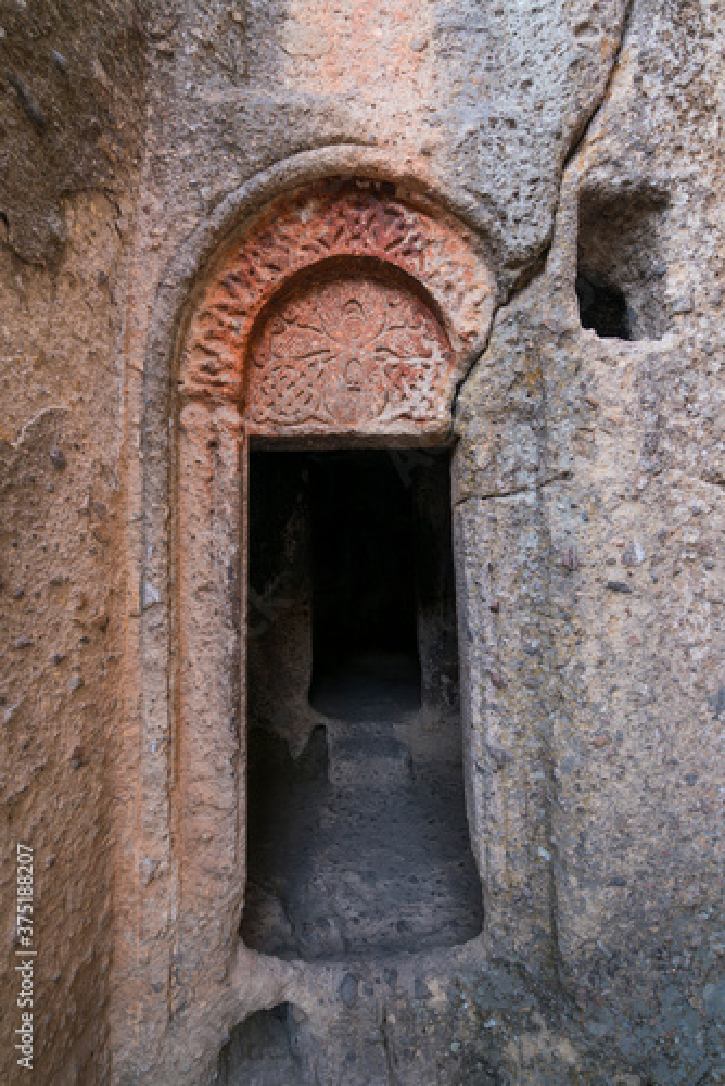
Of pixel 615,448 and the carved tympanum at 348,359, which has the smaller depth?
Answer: Pixel 615,448 is in front.
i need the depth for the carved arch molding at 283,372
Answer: Maybe 221 centimetres.
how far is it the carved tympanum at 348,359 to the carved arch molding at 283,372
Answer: About 23 centimetres, straight-line.
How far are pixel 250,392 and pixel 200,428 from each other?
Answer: They're about 23 centimetres apart.
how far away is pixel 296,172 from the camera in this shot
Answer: Its depth is about 202 centimetres.
